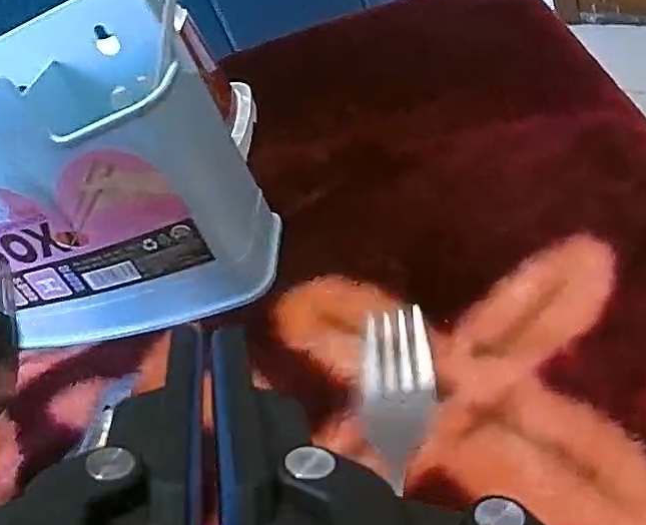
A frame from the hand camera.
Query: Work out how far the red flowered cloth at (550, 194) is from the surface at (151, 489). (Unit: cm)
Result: 22
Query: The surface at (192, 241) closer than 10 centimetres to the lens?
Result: Nope
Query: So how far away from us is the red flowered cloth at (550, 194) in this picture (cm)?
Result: 26
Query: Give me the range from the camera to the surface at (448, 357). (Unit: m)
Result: 0.21
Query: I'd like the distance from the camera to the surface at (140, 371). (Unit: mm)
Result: 257
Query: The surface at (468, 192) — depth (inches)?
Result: 11
